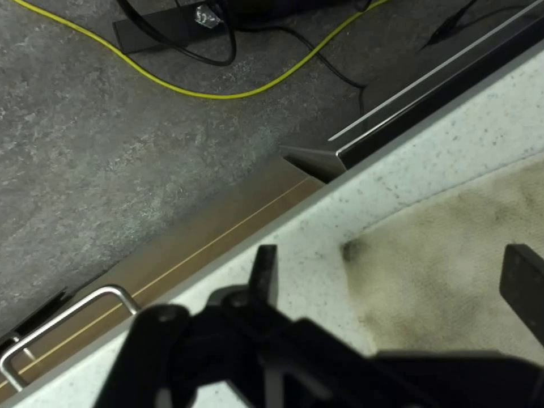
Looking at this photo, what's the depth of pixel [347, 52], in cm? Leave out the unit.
105.2
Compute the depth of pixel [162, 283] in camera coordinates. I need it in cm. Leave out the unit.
38.4
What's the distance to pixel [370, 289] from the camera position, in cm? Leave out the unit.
21.2
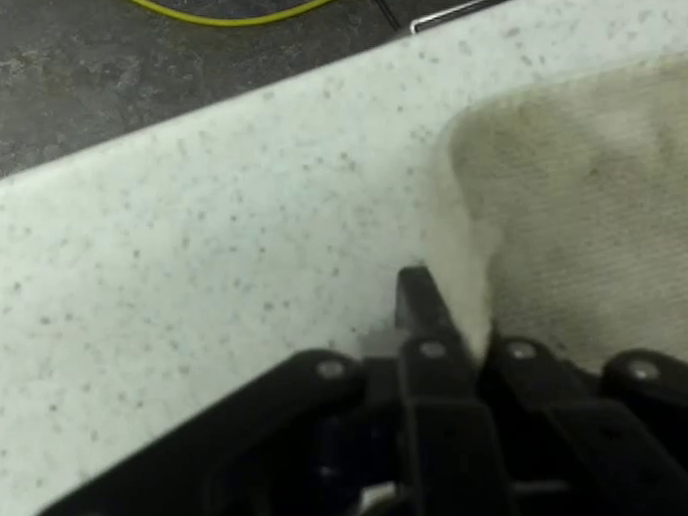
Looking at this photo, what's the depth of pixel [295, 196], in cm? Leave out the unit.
16.8
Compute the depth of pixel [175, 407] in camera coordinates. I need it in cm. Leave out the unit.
17.5
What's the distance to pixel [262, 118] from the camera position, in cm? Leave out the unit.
16.3
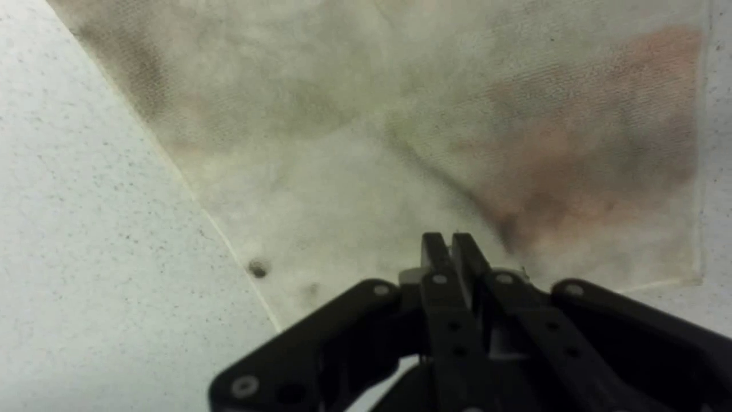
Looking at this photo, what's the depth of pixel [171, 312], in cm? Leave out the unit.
30.9
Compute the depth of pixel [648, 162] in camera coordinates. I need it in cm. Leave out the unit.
23.7
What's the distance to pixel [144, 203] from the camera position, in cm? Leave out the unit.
26.4
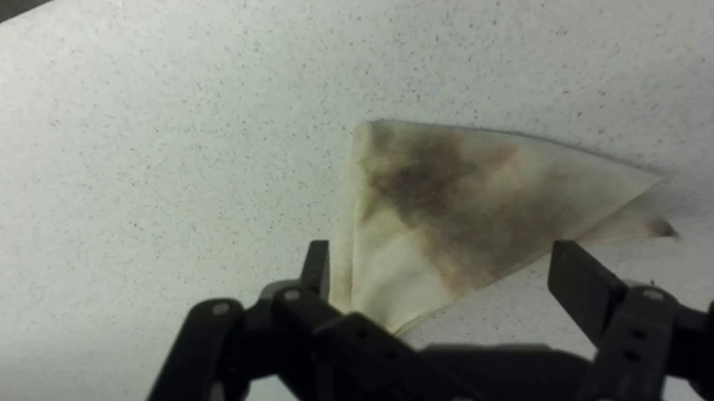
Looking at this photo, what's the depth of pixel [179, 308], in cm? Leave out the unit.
36.6
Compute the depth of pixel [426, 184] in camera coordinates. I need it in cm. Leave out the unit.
28.5
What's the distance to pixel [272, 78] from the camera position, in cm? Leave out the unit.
27.6
